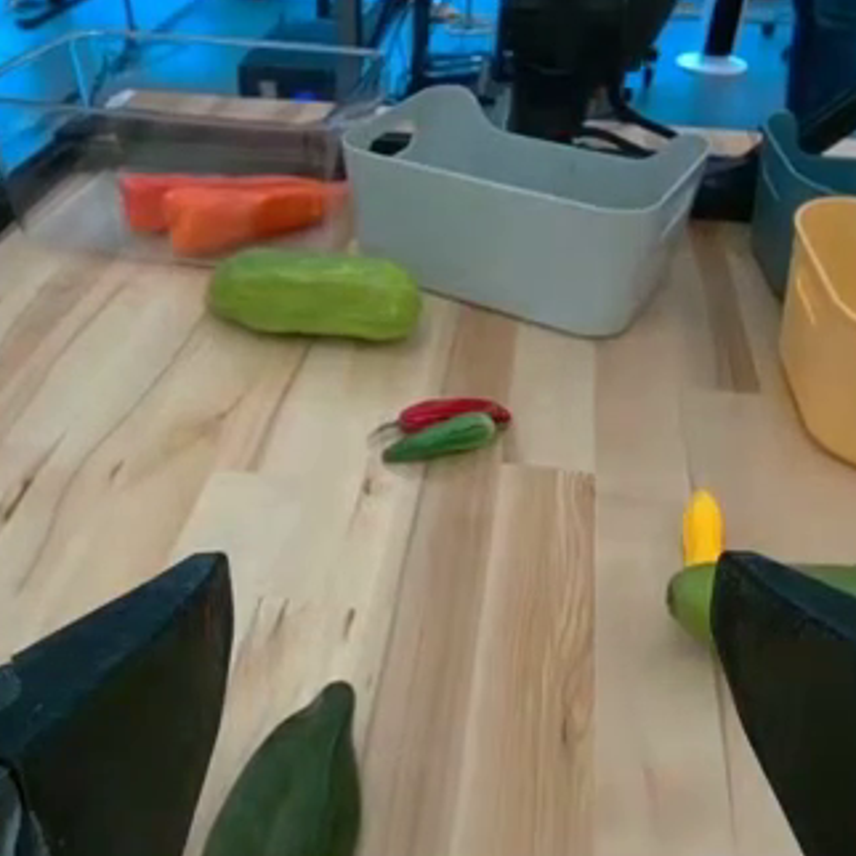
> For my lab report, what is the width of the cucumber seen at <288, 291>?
0.044 metres
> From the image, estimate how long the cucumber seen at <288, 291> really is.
0.117 metres
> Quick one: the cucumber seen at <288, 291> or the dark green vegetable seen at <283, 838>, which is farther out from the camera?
the cucumber
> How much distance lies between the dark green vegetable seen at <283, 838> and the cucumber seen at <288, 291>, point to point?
0.300 metres
